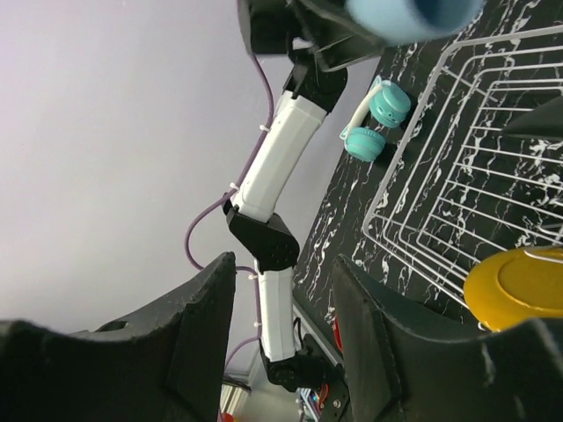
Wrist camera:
- depth of the spot at pixel 146,71: 28.8 inches
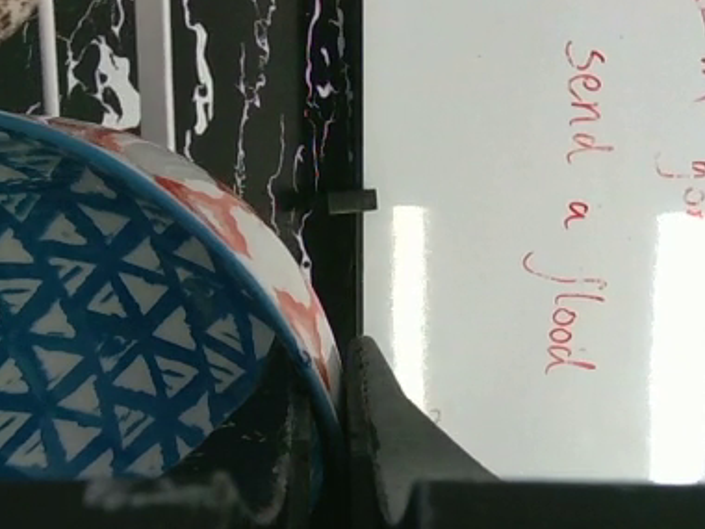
- depth of the spot at pixel 12,505: 1.3 inches
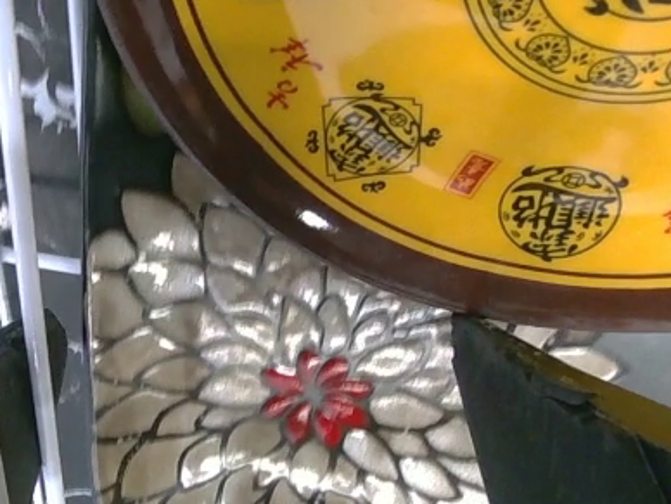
- depth of the spot at pixel 44,340: 5.1 inches
